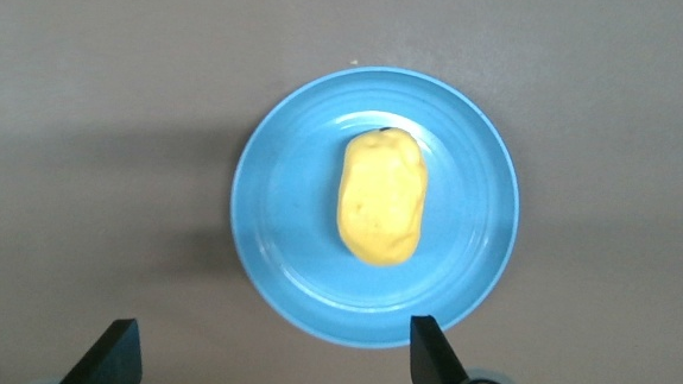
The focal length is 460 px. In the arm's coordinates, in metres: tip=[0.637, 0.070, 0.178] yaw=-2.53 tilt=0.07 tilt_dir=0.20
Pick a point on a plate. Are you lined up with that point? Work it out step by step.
Plate: pixel (280, 216)
Spot straight below the gripper: (303, 220)
Gap right in the image ≈ -0.016 m
Gap up in the image ≈ 0.003 m
Image right, in the arm's axes = (cos(yaw), sin(yaw)) = (cos(-2.53), sin(-2.53)) = (-0.819, -0.574)
Image up, in the arm's axes = (-sin(yaw), cos(yaw)) = (0.574, -0.819)
Move = gap right × image right + gap up × image up = -0.016 × (-0.819, -0.574) + 0.003 × (0.574, -0.819) = (0.015, 0.007) m
Goal = tip + move = (0.637, 0.070) + (0.015, 0.007) = (0.652, 0.077) m
Length of the move = √(0.015² + 0.007²) = 0.017 m
Lined up (within 0.02 m)? 0.017 < 0.02, so yes
